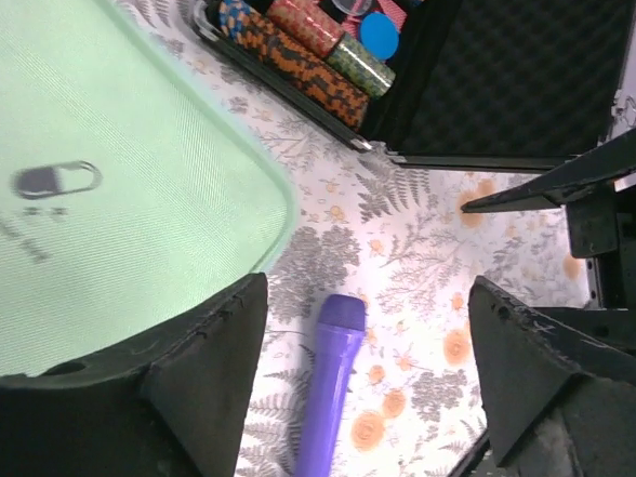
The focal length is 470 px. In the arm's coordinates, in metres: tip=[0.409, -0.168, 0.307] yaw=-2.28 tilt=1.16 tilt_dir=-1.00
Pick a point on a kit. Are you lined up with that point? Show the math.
Kit: at (440, 60)
Going straight down, the gripper lands at: (205, 300)
Offset right in the picture: about 0.254 m
Offset up in the picture: about 0.280 m
Picture right, in the arm's axes = (cos(yaw), sin(yaw)) = (cos(-2.28), sin(-2.28)) = (-0.651, -0.759)
Picture up, in the arm's axes = (-sin(yaw), cos(yaw)) = (0.759, -0.651)
Move = offset right * picture right + offset up * picture up = 0.254 * (-0.651, -0.759) + 0.280 * (0.759, -0.651) = (0.047, -0.375) m
Target = tip + move = (0.409, -0.168) + (0.047, -0.375) = (0.456, -0.543) m
Length of the move = sqrt(0.047^2 + (-0.375)^2) = 0.378 m
Lined up (within 0.02 m)? 0.378 >= 0.02, so no
